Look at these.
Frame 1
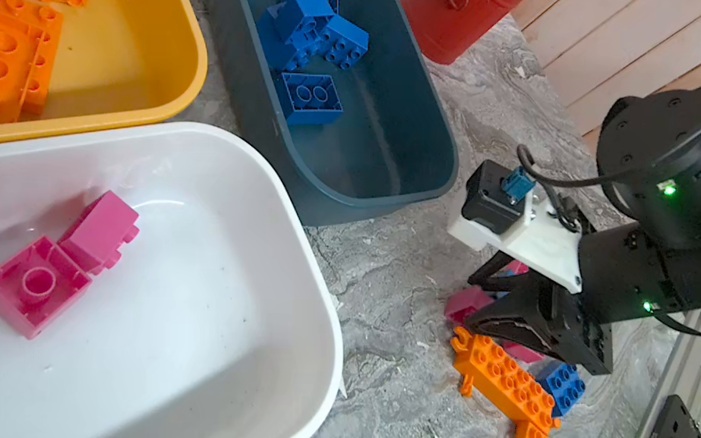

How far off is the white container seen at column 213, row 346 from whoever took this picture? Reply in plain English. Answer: 30.6 centimetres or so.
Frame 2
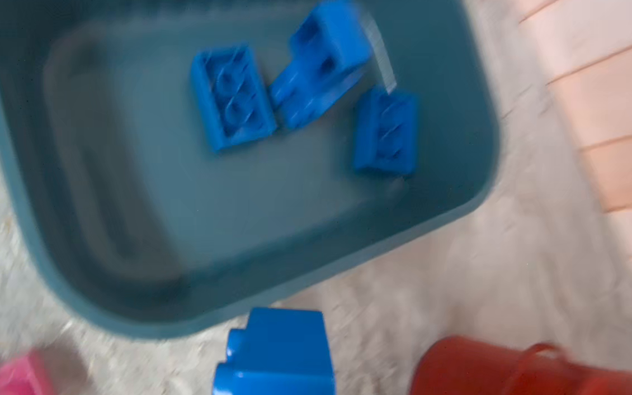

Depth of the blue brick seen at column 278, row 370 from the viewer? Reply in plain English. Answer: Maybe 7.1 centimetres.
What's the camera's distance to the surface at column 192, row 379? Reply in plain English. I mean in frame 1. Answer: Roughly 29.4 centimetres from the viewpoint.
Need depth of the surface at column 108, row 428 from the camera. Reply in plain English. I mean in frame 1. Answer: That's 26.4 centimetres.
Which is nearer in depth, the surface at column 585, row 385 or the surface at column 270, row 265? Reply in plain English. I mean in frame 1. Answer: The surface at column 270, row 265 is closer to the camera.
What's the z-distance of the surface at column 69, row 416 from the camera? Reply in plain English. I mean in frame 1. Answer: I'd estimate 25.6 centimetres.
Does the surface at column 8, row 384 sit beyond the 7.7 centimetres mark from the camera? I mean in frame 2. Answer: Yes
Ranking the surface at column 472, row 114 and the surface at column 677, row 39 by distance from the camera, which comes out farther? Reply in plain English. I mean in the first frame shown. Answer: The surface at column 677, row 39 is the farther one.
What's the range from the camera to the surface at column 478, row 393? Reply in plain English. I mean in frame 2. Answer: The surface at column 478, row 393 sits about 22.4 centimetres away.
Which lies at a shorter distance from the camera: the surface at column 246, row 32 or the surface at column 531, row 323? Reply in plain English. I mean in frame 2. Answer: Closer: the surface at column 246, row 32
